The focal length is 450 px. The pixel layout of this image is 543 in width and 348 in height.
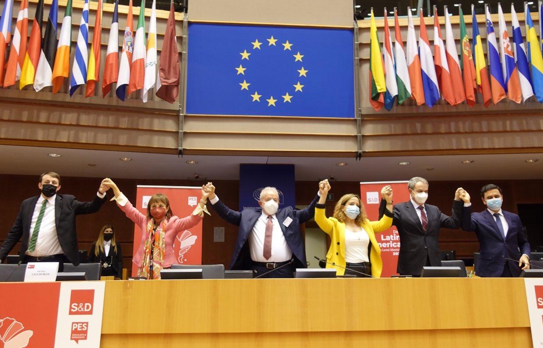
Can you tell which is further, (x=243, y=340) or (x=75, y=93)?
(x=75, y=93)

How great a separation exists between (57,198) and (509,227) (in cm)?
400

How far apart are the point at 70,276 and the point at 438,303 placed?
1.99 m

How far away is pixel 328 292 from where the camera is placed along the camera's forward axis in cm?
235

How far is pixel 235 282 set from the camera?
234 centimetres

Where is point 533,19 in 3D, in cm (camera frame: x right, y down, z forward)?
(407, -239, 701)

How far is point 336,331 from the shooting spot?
2.30 m

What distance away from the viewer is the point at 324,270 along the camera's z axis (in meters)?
2.55

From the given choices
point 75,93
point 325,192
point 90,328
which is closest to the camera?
point 90,328

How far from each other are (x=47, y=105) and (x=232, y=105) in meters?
2.59

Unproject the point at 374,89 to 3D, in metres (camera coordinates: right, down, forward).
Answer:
(1.54, -1.25, 6.76)

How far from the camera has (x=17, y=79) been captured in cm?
611

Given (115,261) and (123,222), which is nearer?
(115,261)

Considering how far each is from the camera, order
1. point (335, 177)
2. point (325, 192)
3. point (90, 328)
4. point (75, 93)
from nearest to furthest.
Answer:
1. point (90, 328)
2. point (325, 192)
3. point (75, 93)
4. point (335, 177)

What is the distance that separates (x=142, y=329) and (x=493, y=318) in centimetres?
180

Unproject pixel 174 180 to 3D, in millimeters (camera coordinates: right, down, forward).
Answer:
(-1966, 134, 9259)

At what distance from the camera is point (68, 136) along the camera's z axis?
20.9ft

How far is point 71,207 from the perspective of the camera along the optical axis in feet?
13.2

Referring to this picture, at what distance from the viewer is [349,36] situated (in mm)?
7214

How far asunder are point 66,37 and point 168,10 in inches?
61.3

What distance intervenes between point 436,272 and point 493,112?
200 inches

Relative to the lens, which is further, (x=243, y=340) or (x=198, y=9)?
(x=198, y=9)

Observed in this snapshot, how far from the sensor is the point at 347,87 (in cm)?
708
